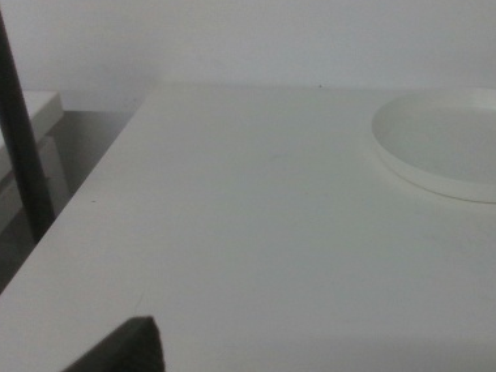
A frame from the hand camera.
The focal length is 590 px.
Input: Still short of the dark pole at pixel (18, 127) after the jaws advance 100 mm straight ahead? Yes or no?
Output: yes
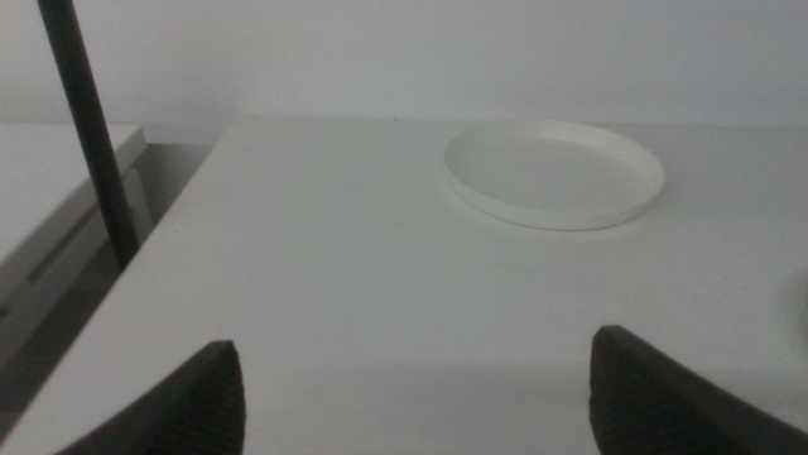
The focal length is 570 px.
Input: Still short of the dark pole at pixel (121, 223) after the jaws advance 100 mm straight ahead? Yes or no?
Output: yes
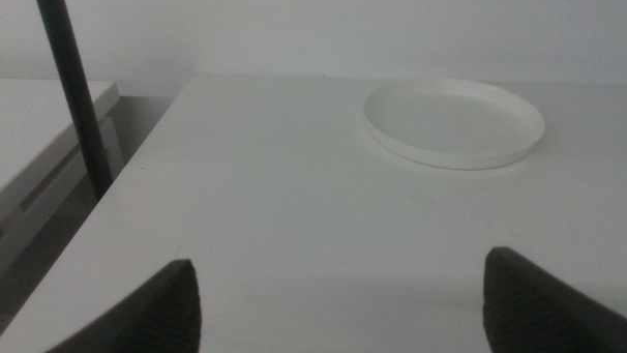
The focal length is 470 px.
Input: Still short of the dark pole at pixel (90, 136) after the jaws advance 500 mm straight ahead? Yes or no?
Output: no
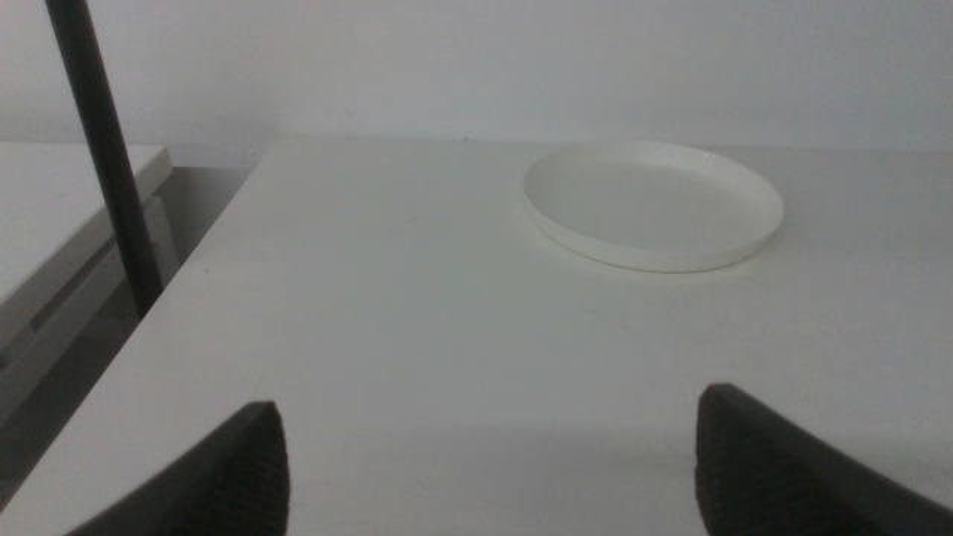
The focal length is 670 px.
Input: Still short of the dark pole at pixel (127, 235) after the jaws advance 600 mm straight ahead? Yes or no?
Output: no
